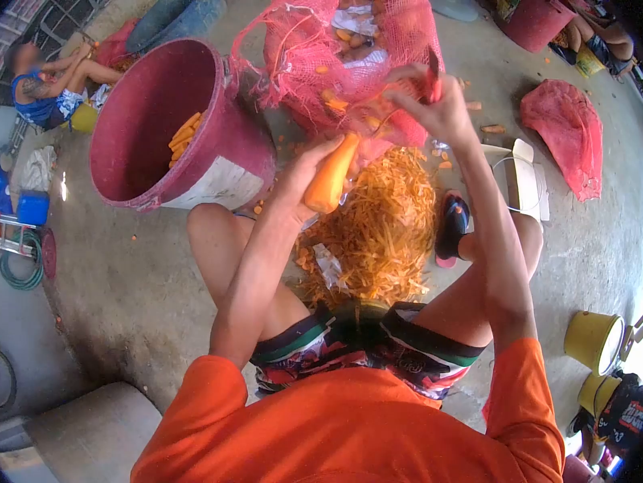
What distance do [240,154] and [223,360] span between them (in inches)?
18.48

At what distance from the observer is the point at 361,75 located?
359 mm

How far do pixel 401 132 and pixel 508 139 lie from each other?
75.3cm

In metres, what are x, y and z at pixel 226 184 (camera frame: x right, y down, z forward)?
(-0.244, -0.148, 0.595)

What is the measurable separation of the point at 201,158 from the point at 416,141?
413mm

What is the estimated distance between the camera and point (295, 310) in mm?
442

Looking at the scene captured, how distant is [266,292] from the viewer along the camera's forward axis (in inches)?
13.39

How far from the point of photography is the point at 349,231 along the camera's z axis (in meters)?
0.783

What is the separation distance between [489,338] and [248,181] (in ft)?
2.339

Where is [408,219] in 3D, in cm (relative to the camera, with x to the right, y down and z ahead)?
(26.0, -6.4, 70.6)

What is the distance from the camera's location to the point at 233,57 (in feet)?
1.312

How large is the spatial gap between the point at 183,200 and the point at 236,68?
0.328 m

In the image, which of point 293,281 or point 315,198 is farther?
point 293,281

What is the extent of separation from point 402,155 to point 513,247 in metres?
0.645

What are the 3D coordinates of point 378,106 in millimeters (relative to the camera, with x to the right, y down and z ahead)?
(80, -182, 296)

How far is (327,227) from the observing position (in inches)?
32.84

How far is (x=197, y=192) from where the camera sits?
0.518m

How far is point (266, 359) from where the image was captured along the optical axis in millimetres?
401

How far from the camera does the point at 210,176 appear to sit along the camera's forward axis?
50.5 cm
